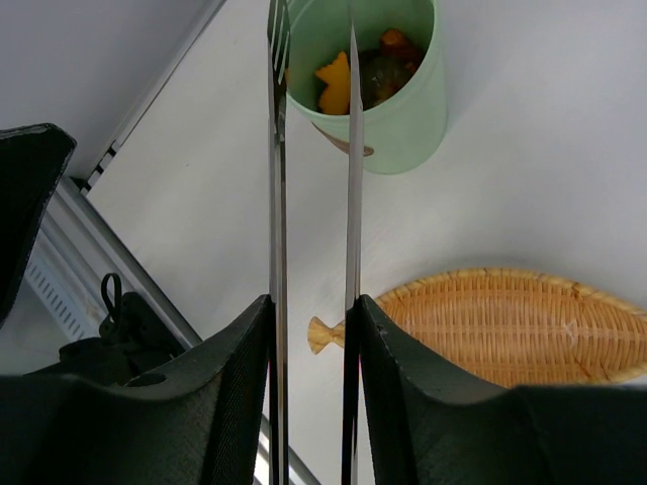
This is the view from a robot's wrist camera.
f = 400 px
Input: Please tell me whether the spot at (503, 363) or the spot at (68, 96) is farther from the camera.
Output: I'd go with the spot at (68, 96).
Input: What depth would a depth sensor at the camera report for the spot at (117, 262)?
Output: That's 479 millimeters.
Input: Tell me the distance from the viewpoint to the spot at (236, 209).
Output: Approximately 431 millimeters.
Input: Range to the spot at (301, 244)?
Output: Looks like 405 millimeters.
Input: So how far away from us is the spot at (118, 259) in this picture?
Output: I'd say 478 millimeters.
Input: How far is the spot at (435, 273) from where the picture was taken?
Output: Approximately 362 millimeters.
